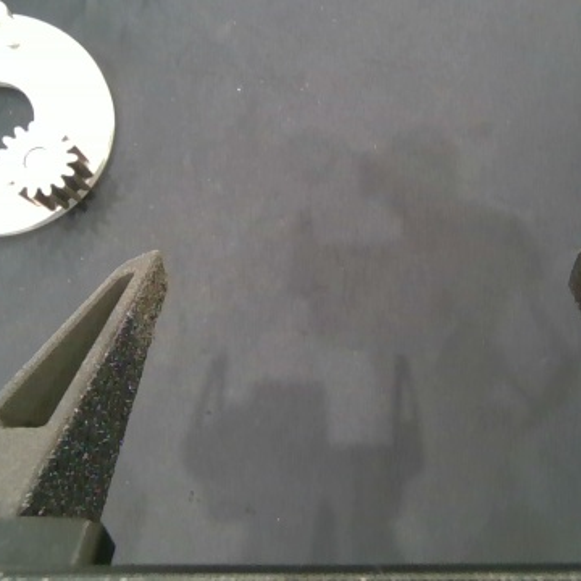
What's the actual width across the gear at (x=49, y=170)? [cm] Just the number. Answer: 5.0
